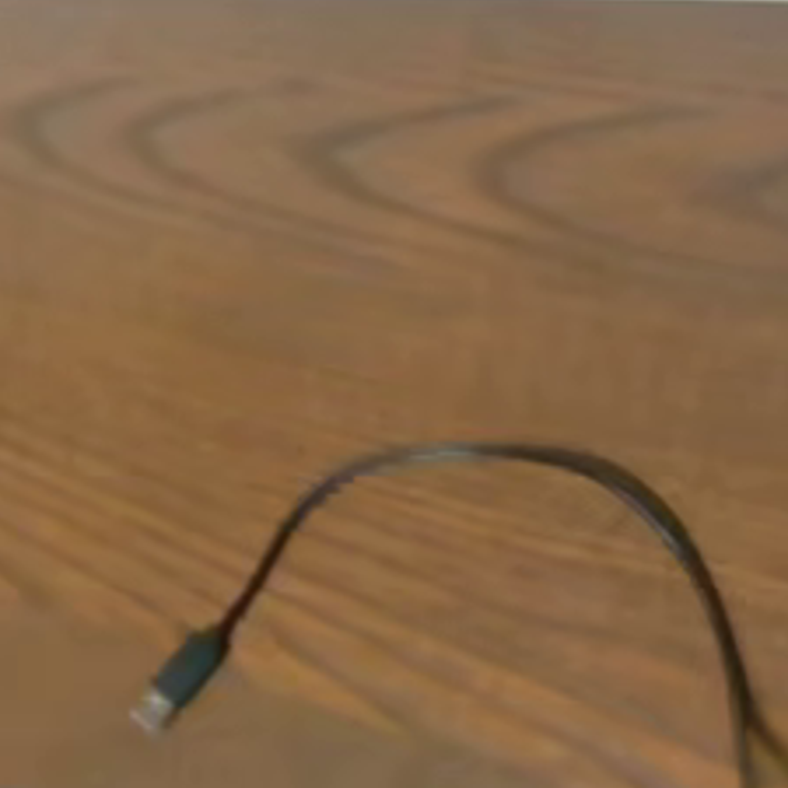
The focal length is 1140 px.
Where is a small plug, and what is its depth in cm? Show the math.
Position in the image: (194, 660)
Edges: (140, 726), (219, 636)
Apparent size = sqrt((219 - 140)**2 + (726 - 636)**2) = 120 px
True size ~ 4.6 cm
Depth = focal length * true size / apparent size = 1140 * 4.6 / 120 = 43.7 cm
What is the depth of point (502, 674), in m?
0.404
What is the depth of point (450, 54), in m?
0.549
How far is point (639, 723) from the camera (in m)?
0.382
